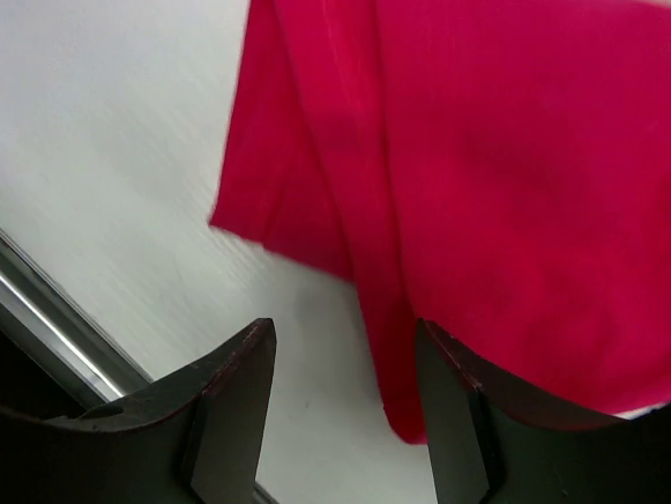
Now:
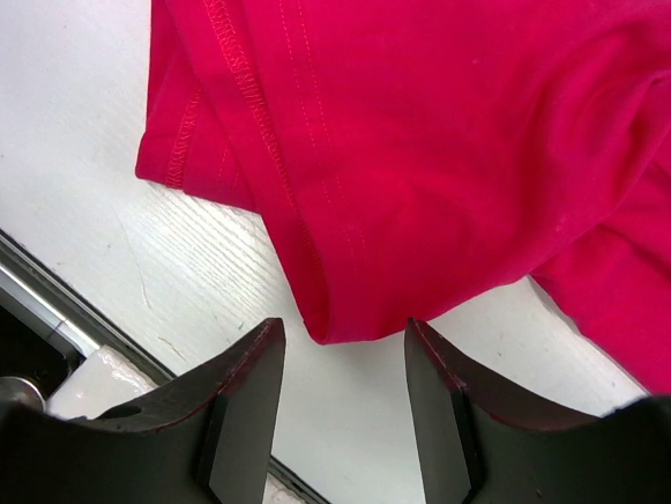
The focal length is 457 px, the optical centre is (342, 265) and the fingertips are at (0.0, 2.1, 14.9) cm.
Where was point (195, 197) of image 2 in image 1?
[279, 255]
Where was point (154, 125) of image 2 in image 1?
[238, 172]
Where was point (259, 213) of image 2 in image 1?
[353, 281]
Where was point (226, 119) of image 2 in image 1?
[333, 168]
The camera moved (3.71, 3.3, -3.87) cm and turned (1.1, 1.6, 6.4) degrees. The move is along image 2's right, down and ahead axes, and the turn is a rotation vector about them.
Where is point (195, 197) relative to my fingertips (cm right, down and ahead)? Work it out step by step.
Match in image 1: (279, 255)
Lens distortion: small
Without the rotation = (279, 255) rotated by (-1.1, -1.6, -6.4) degrees = (266, 272)
Parallax in y = 272 - 197 = 75 px
Pixels from centre = 272 - 265 = 7 px
Depth = (focal length × move down - pixels from centre × move ahead) / parallax = (457 × 3.3 - 7 × (-3.87)) / 75 = (1508.1 - (-27.09)) / 75 = 1535.19 / 75 = 20.5 cm
Right of the camera = (x - centre x) × depth / focal length = (195 - 342) × 20.5 / 457 = -6.6 cm
Down from the camera = (y - centre y) × depth / focal length = (197 - 265) × 20.5 / 457 = -3.1 cm
From the fingertips = (right, down, depth) - fingertips = (-6.6, -3.1, 20.5) - (0.0, 2.1, 14.9) = (-6.6, -5.2, 5.6) cm
Between the fingers? no
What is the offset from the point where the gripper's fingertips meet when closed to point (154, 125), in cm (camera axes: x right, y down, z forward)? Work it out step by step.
Match in image 1: (238, 172)
Lens distortion: small
Without the rotation = (238, 172) rotated by (-1.1, -1.6, -6.4) degrees = (216, 193)
Parallax in y = 193 - 125 = 68 px
Pixels from centre = 193 - 265 = -72 px
Depth = (focal length × move down - pixels from centre × move ahead) / parallax = (457 × 3.3 - (-72) × (-3.87)) / 68 = (1508.1 - 278.64) / 68 = 1229.46 / 68 = 18.1 cm
Right of the camera = (x - centre x) × depth / focal length = (154 - 342) × 18.1 / 457 = -7.4 cm
Down from the camera = (y - centre y) × depth / focal length = (125 - 265) × 18.1 / 457 = -5.5 cm
From the fingertips = (right, down, depth) - fingertips = (-7.4, -5.5, 18.1) - (0.0, 2.1, 14.9) = (-7.4, -7.6, 3.2) cm
Between the fingers? no
